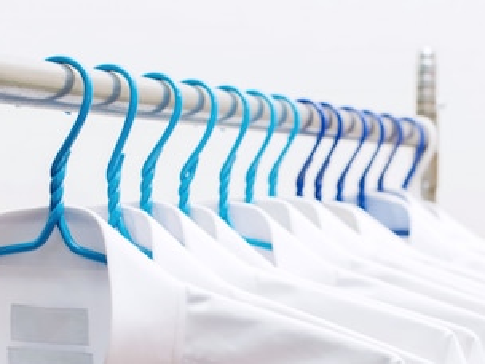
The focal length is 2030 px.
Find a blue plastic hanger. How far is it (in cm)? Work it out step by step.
Location: (55, 193)
Edge pixels: (13, 254), (90, 77)
Span in pixels = √((90 − 13)² + (254 − 77)²) = 193 px
Actual span ≈ 10.6 cm
Depth = focal length × actual span / span in pixels = 2030 × 10.6 / 193 = 111.5 cm
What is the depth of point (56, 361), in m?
1.185
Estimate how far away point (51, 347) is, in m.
1.184
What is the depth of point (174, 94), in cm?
121.5
